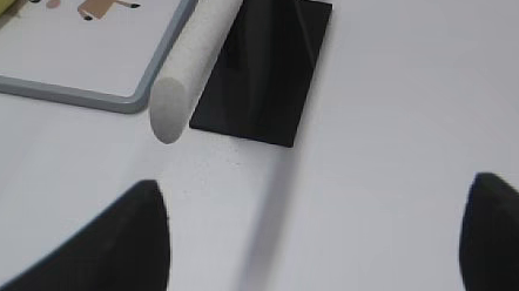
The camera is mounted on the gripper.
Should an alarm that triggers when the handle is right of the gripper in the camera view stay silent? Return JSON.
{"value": "yes"}

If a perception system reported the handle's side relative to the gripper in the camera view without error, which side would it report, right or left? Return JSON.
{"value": "left"}

